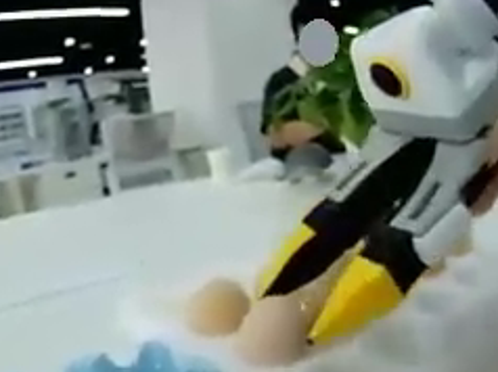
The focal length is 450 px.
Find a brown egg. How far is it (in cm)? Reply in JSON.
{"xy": [273, 337], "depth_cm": 22.7}
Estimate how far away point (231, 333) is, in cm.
26.1
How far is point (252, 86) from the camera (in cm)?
352.7
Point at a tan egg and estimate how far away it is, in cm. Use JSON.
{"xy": [216, 308], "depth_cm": 26.8}
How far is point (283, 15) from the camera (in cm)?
366.5
